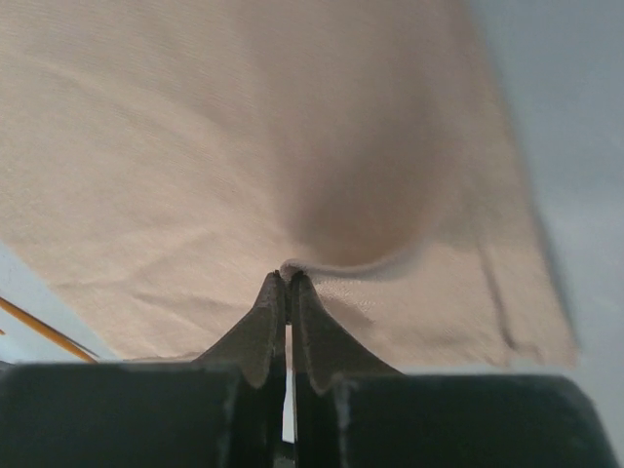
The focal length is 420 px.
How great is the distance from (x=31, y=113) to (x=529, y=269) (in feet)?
0.615

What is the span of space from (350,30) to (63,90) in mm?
107

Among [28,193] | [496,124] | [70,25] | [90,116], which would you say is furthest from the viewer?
[28,193]

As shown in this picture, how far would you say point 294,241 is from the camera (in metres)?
0.156

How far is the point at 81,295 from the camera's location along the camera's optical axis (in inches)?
9.64

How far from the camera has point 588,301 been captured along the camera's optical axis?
131 mm

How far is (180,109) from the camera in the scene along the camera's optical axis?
133mm

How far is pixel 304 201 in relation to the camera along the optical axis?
0.463ft

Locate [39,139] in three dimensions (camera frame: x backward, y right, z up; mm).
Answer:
(-169, -113, 39)

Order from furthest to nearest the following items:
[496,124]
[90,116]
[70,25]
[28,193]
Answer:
1. [28,193]
2. [90,116]
3. [70,25]
4. [496,124]

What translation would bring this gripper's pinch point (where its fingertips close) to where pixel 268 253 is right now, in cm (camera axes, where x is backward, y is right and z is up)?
(-1.7, -0.9, 0.9)

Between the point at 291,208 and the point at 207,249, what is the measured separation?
0.173 feet

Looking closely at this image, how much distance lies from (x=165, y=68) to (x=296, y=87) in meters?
0.043

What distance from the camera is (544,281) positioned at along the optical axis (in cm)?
12.9

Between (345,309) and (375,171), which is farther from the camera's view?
(345,309)

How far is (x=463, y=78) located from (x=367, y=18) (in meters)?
0.027

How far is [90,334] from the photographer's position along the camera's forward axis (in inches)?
12.58

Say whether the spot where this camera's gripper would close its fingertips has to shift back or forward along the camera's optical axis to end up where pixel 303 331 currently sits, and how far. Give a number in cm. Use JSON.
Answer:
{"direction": "back", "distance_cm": 5.7}

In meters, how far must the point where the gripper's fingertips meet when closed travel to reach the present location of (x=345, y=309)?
0.032

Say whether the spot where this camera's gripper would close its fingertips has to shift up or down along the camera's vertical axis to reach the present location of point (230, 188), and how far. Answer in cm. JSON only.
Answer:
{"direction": "up", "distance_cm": 3.3}

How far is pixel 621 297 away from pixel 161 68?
0.501 ft

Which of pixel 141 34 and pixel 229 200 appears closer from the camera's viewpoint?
pixel 141 34

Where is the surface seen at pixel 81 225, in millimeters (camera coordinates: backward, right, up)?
(-201, -113, 4)

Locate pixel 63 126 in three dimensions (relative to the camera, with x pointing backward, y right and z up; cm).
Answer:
(-15.8, -9.6, 4.2)

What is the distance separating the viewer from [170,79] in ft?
0.415

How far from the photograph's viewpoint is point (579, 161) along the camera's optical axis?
10.5 cm
